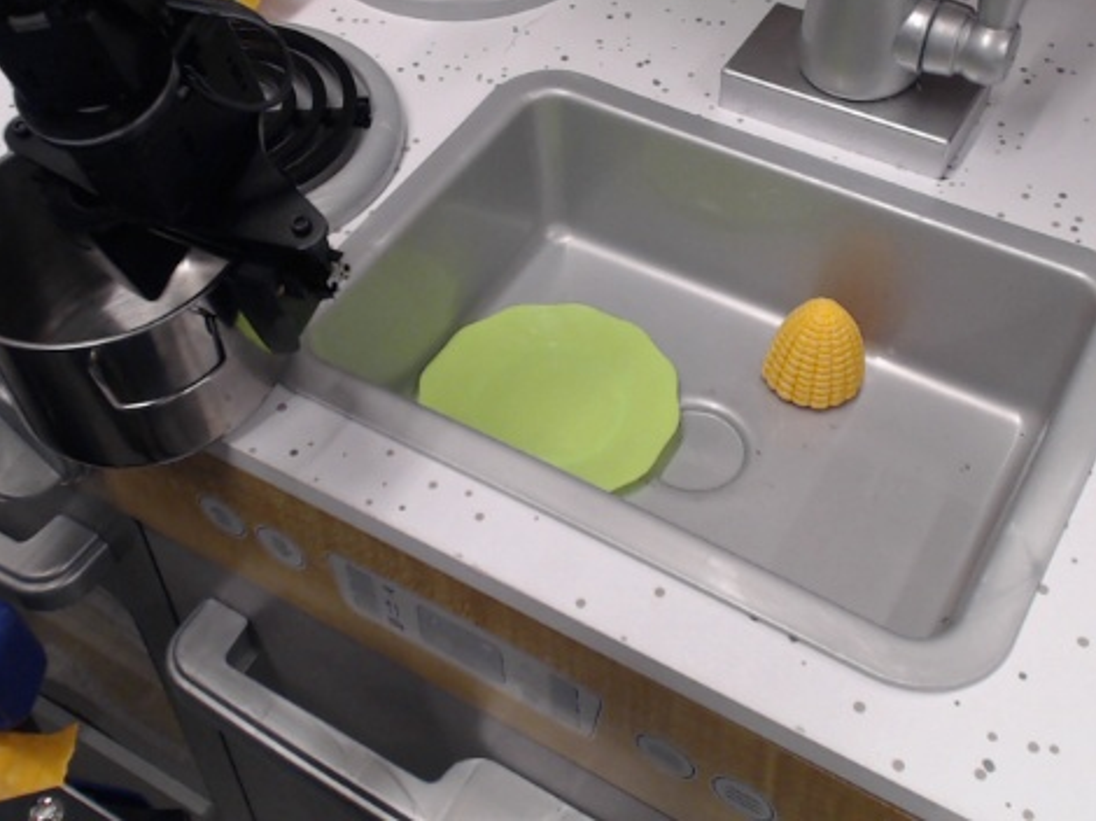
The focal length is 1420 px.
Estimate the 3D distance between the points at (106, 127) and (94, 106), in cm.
0.6
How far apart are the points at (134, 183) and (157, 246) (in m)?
0.075
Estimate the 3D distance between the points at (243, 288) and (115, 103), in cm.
6.8
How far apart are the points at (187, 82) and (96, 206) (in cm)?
6.7
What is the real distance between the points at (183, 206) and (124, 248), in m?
0.057
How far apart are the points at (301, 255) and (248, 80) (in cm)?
5.0
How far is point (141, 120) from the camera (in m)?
0.338
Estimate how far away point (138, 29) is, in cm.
33.5
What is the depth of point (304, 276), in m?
0.386
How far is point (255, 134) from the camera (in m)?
0.388
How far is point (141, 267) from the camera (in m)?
0.432
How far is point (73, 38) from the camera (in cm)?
31.8
